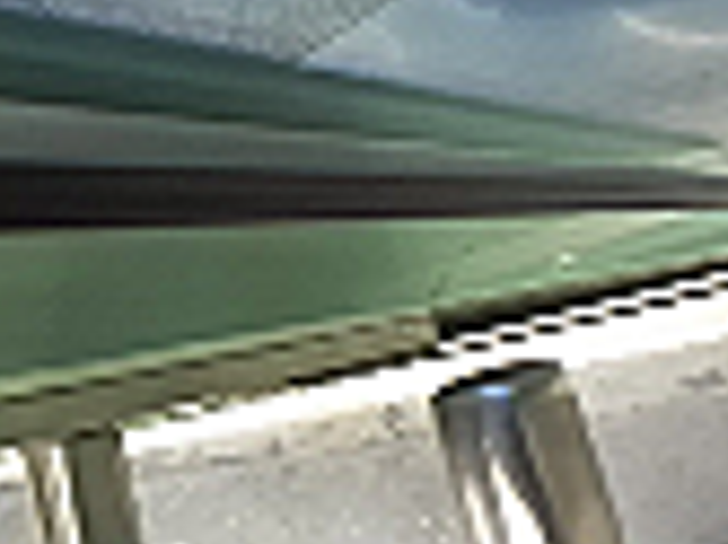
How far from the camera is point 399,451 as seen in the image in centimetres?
147.8

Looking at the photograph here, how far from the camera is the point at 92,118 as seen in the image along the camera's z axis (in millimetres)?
155

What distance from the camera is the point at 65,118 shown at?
0.151 m

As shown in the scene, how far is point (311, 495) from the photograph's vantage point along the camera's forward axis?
1.627 metres

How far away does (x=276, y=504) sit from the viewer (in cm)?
169.2

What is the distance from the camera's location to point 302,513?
5.394ft

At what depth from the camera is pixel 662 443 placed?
1.170 metres
